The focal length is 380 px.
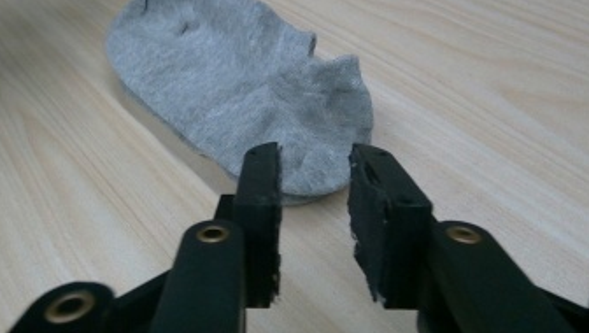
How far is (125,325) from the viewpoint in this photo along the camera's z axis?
0.198ft

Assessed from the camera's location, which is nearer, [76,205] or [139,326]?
[139,326]

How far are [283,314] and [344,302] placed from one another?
24 millimetres

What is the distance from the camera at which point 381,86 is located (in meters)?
0.195

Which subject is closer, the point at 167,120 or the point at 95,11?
the point at 167,120

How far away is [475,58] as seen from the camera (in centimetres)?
19.8

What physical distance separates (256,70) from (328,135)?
0.052 meters

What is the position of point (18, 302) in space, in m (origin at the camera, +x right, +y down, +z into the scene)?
(-0.118, 0.058, 0.161)

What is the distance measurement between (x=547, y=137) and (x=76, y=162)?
0.227 metres

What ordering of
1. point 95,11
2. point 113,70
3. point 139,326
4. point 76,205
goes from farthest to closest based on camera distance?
point 95,11, point 113,70, point 76,205, point 139,326

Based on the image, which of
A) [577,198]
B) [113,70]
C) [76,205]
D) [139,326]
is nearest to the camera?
[139,326]

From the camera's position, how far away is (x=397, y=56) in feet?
0.668

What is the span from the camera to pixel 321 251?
159mm

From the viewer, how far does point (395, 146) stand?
17.8 centimetres

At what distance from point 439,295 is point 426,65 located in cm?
15.7

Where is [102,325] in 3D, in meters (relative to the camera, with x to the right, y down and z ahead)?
(-0.027, 0.022, 0.053)

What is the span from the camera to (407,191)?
76 millimetres

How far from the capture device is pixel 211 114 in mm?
184

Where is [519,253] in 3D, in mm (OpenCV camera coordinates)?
(87, 33, 151)

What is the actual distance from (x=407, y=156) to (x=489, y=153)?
36 millimetres

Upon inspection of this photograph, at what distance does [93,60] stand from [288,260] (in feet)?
0.570

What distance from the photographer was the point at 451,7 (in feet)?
0.711

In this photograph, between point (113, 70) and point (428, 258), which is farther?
point (113, 70)
